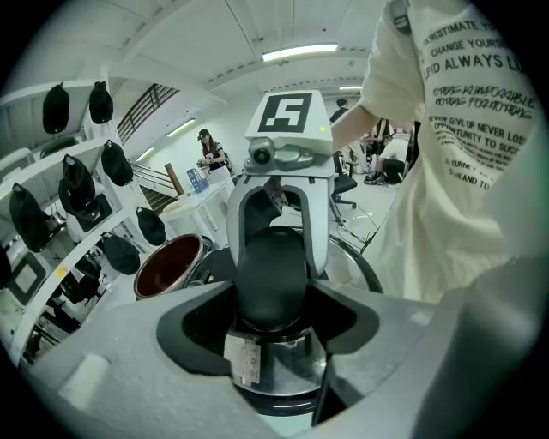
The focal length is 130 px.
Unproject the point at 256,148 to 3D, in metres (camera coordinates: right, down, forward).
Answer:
(-0.014, -0.071, 0.124)

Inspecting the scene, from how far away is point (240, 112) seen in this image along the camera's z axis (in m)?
3.290

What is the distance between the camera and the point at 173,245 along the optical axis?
1.145ft

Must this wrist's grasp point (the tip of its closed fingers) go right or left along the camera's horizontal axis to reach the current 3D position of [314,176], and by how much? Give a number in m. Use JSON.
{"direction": "right", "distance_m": 0.037}

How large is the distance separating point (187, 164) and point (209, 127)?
4.888 ft

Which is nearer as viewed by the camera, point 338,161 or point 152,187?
point 338,161

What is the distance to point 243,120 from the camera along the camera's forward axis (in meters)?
3.409

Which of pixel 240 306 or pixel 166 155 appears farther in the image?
pixel 166 155

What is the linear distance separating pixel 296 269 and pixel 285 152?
0.374 ft

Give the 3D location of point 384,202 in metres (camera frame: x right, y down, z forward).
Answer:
(1.736, -0.228, 1.595)

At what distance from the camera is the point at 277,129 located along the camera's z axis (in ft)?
0.387

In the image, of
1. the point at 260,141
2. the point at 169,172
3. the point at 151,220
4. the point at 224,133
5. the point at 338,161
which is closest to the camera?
the point at 260,141

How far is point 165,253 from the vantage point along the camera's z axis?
33.6cm

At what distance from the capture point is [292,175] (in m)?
0.133

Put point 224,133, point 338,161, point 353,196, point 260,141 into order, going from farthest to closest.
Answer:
point 224,133, point 353,196, point 338,161, point 260,141

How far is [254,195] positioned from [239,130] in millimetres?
4468

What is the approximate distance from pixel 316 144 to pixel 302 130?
0.064 ft

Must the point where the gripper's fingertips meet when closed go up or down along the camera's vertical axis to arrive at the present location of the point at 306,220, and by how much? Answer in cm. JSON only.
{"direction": "up", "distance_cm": 5.1}

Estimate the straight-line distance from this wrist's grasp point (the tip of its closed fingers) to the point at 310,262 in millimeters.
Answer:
31

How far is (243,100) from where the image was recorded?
3.106 m

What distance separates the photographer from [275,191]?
0.163m

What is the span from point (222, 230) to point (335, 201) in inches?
74.29

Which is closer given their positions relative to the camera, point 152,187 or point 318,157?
point 318,157

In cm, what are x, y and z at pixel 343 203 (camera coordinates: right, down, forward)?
(103.4, -20.0, 169.0)

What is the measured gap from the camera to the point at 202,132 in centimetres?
207.7

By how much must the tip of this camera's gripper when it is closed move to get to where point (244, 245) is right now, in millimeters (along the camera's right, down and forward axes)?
(-34, -25, 18)

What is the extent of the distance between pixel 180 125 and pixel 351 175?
469.8 cm
